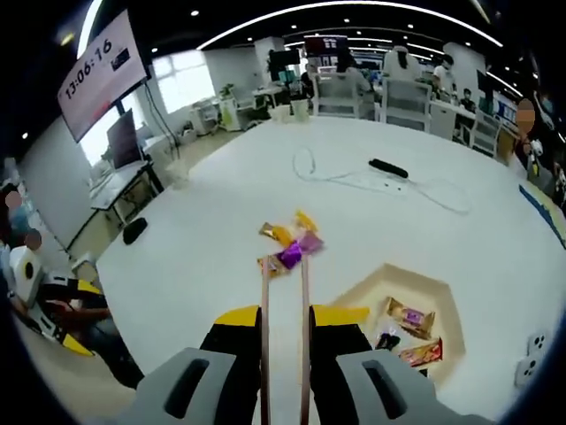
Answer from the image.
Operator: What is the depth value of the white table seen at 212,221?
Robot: 408 mm
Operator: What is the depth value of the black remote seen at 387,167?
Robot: 434 mm
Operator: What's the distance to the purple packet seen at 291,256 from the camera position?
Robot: 293 mm
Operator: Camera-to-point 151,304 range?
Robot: 267 mm
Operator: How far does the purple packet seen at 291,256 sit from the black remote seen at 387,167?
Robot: 357 mm
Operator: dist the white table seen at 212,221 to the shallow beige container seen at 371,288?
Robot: 350 mm
